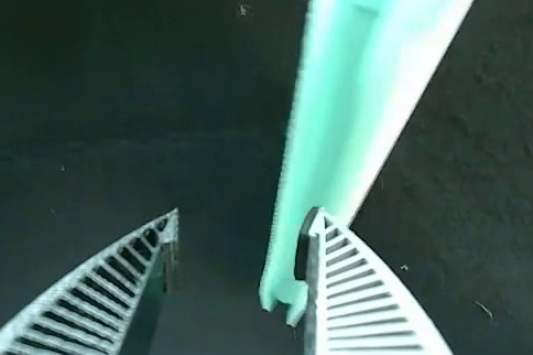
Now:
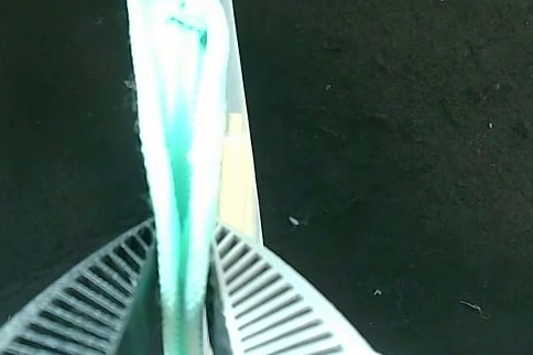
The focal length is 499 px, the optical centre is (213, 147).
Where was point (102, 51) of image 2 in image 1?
[188, 8]
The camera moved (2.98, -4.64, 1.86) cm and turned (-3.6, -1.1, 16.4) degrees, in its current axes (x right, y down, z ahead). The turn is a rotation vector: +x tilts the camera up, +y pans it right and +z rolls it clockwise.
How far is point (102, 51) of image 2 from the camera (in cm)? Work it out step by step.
Match in image 1: (188, 8)
Lens distortion: small
Without the rotation = (188, 8) rotated by (3.6, 1.1, -16.4) degrees = (154, -14)
Shift in y = -14 - 51 = -65 px
Pixels from centre = -14 - 147 = -161 px
Depth = (focal length * move down - pixels from centre * move ahead) / shift = (499 * (-4.64) - (-161) * 1.86) / (-65) = (-2315.36 - (-299.46)) / (-65) = -2015.9 / (-65) = 31.0 cm
